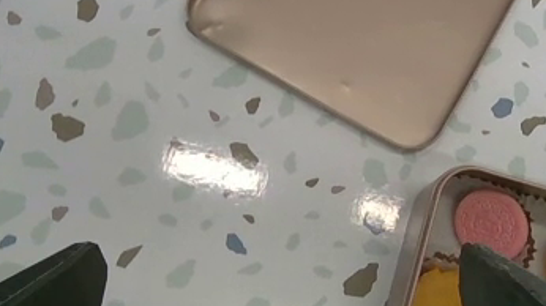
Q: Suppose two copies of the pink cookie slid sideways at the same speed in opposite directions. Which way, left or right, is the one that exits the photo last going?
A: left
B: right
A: A
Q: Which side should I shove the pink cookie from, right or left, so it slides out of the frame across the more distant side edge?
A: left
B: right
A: B
